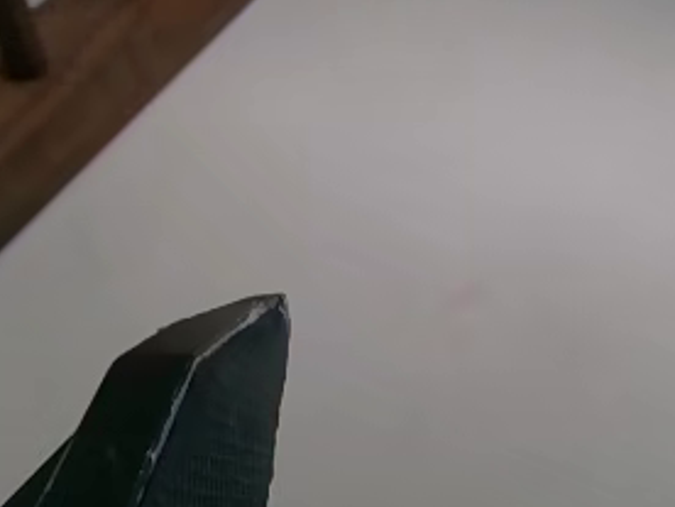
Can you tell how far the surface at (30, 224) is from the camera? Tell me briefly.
Roughly 189 millimetres from the viewpoint.
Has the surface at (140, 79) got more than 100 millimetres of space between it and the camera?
Yep
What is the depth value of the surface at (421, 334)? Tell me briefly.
Approximately 170 millimetres.
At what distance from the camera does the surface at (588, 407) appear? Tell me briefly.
It's 160 millimetres away.
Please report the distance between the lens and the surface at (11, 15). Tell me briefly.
The surface at (11, 15) sits about 176 millimetres away.
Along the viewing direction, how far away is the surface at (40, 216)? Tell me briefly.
190 millimetres.
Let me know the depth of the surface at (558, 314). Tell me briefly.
Approximately 173 millimetres.
